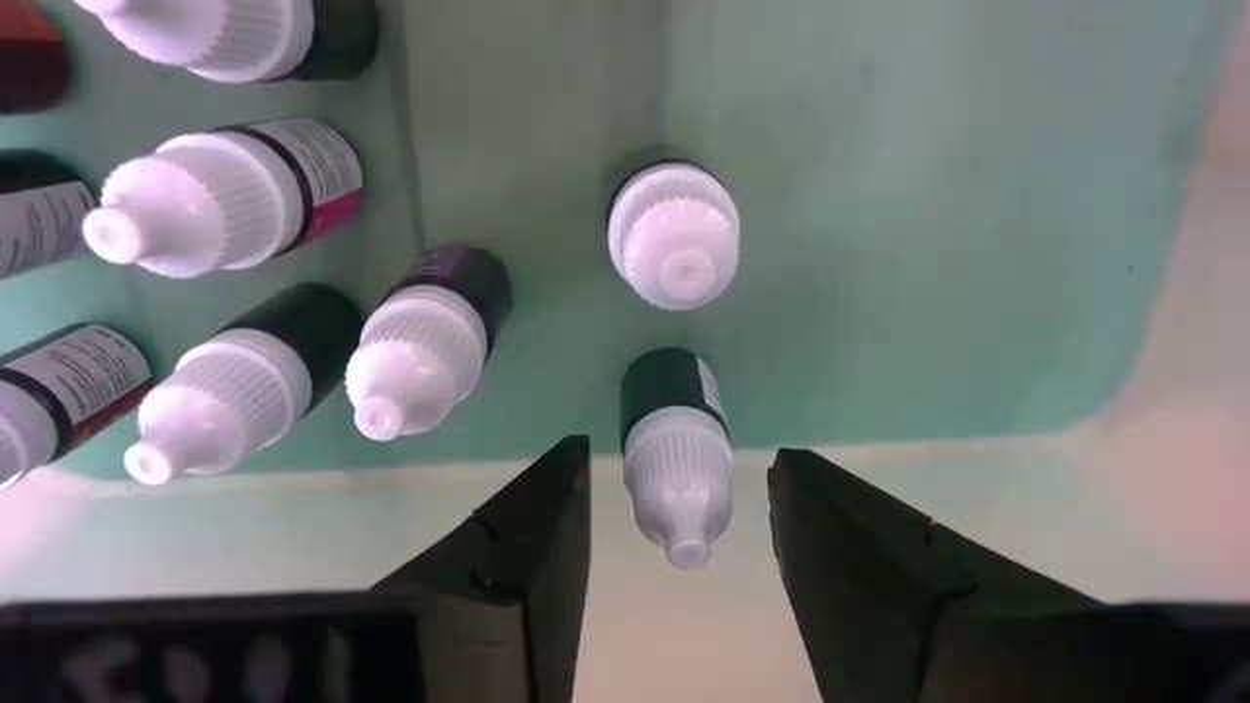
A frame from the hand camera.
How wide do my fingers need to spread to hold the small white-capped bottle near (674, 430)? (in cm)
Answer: roughly 1.7 centimetres
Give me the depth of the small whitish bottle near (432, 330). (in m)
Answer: roughly 0.086 metres
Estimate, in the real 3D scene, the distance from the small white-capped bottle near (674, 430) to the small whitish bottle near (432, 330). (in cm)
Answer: roughly 3.9 centimetres
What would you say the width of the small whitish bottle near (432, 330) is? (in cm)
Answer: roughly 1.7 centimetres
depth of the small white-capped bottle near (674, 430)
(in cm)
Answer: roughly 9.8 centimetres
